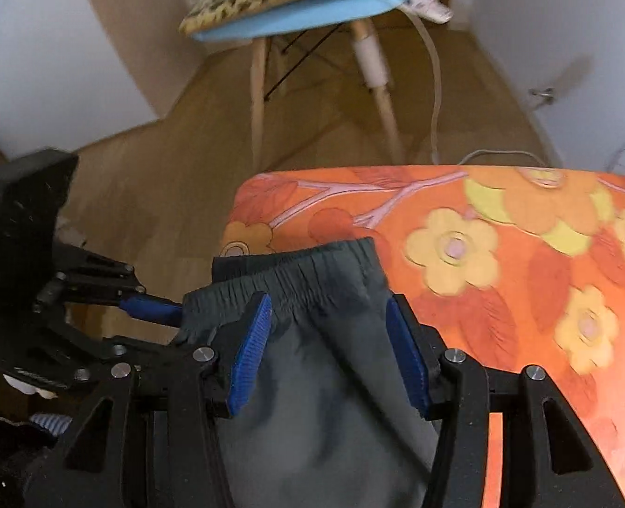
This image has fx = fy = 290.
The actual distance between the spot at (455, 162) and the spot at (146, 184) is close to 0.97 metres.
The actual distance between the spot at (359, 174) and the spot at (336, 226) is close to 0.05 metres.
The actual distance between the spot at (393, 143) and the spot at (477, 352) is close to 0.49 metres.
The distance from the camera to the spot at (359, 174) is 0.21 metres.
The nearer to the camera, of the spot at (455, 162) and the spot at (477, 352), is the spot at (477, 352).
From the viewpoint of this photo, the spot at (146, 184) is 0.87 metres away.
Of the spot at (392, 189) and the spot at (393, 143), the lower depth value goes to the spot at (392, 189).
